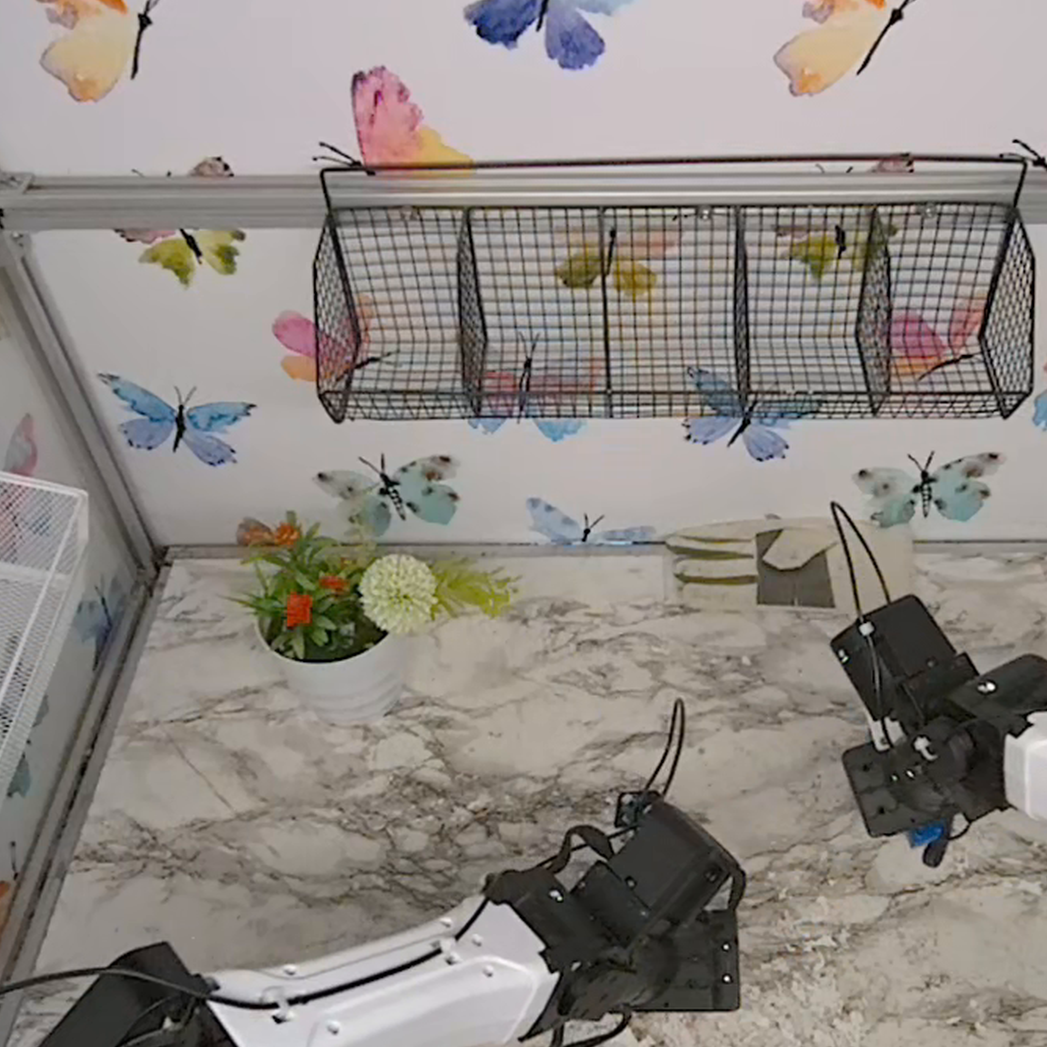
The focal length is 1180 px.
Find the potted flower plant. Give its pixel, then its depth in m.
(310, 597), 0.977 m
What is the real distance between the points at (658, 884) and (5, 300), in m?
0.78
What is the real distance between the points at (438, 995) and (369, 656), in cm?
50.3
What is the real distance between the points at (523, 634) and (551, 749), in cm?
14.1
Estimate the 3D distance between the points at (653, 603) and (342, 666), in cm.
32.9
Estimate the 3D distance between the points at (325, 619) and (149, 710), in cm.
25.1
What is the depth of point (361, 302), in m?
1.01
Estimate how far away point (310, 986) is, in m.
0.51
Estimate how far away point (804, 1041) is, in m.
0.91
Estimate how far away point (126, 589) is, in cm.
125.9
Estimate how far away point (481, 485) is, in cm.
121.8
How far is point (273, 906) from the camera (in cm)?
97.7
